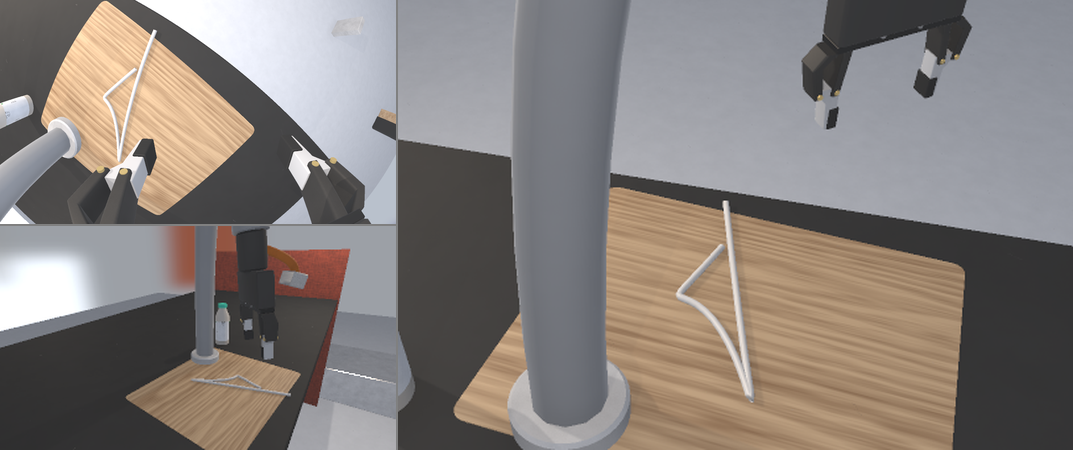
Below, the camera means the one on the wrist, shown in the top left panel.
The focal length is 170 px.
the surface at 383,84 camera range (cm): 119
the bottle at 16,110 distance to camera (cm): 20
range the surface at 334,141 to the bottle at 16,110 (cm): 220
closer to camera (the surface at 312,8 vs the surface at 334,141): surface at 312,8
the surface at 134,118 / the surface at 383,84 distance (cm): 280
the surface at 310,110 behind the surface at 134,118 (depth) (cm): 94
the surface at 312,8 to the surface at 310,110 dist (cm): 89
